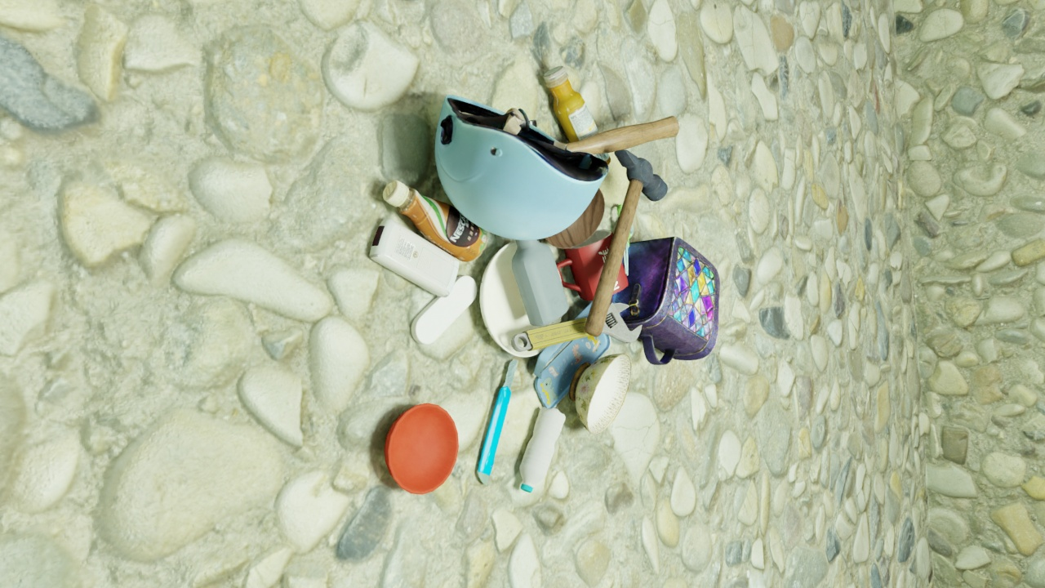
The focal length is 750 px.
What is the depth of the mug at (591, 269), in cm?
127.7
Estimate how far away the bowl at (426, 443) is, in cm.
102.4
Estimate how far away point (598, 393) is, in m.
1.238
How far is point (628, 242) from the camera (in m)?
1.338
